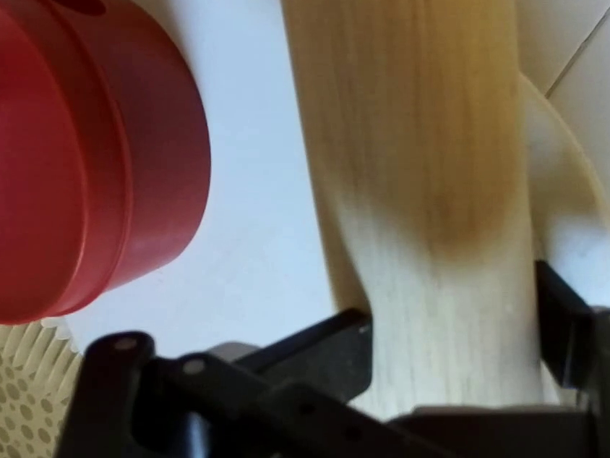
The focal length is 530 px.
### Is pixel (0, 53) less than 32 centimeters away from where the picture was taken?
yes

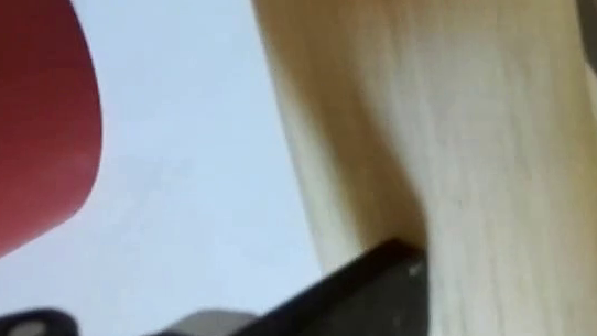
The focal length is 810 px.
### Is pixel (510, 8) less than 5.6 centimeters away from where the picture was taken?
no

